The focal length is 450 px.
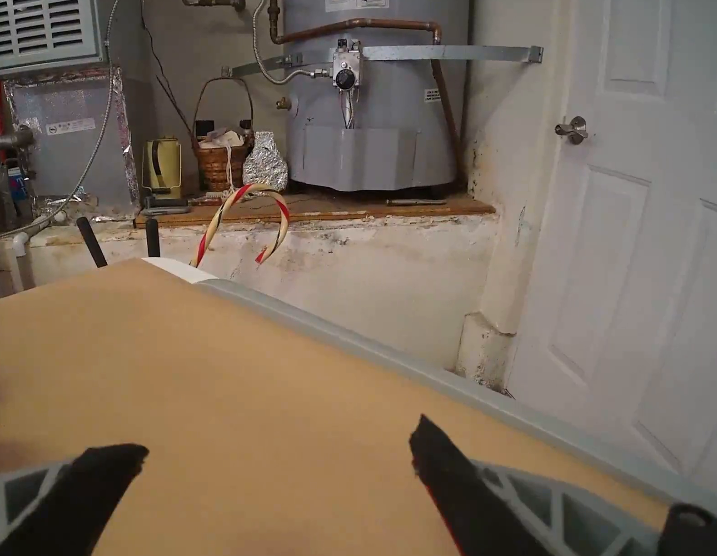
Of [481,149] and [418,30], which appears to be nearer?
[418,30]

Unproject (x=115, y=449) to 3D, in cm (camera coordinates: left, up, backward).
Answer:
(5.7, -4.0, -9.1)

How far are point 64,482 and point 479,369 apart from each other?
1607 millimetres

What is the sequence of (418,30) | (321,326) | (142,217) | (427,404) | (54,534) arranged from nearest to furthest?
(54,534) < (427,404) < (321,326) < (142,217) < (418,30)

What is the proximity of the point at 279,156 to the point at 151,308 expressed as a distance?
1.32 m

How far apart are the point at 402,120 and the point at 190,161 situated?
0.72 m

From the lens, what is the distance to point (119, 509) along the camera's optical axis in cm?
16.8

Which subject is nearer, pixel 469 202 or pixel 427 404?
pixel 427 404

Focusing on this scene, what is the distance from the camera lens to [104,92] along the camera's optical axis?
118.7cm

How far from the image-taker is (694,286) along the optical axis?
0.87 m

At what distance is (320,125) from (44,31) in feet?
2.71

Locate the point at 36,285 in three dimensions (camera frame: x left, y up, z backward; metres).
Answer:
(0.940, -0.002, -1.136)

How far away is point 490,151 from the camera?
5.094 ft

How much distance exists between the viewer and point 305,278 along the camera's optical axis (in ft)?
4.47

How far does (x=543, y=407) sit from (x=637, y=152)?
748 mm

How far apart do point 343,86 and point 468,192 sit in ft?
2.08

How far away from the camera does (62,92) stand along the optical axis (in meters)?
1.16

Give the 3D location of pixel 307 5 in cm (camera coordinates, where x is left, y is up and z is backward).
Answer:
(13.8, 84.2, -135.5)

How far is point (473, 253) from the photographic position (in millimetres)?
1527

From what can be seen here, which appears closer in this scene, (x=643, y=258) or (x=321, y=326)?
(x=321, y=326)

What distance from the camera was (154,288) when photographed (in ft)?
1.24

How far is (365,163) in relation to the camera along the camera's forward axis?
55.61 inches

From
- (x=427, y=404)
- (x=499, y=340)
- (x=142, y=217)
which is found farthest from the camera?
(x=499, y=340)
